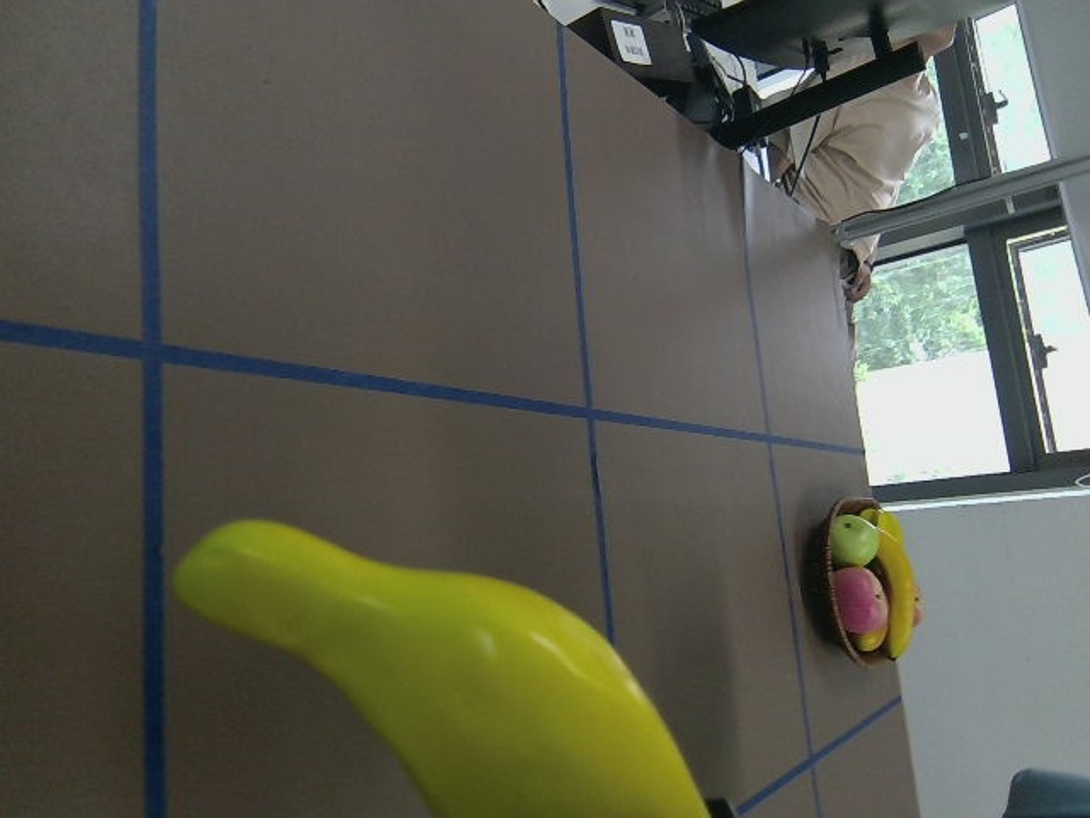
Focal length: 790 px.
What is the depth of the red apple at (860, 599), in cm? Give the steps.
True size: about 8.2 cm
Endpoints: (850, 568), (870, 629)
Size in the image = sqrt((870 - 850)^2 + (629 - 568)^2) = 64 px
Distance from the camera = focal length * true size / size in the image = 790 * 8.2 / 64 = 101.2 cm
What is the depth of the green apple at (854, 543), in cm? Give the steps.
True size: about 6.7 cm
Endpoints: (854, 515), (854, 564)
Size in the image = 564 - 515 = 49 px
Distance from the camera = focal length * true size / size in the image = 790 * 6.7 / 49 = 108.0 cm
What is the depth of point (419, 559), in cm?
52.9
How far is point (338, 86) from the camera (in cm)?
54.1
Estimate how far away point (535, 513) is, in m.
0.632
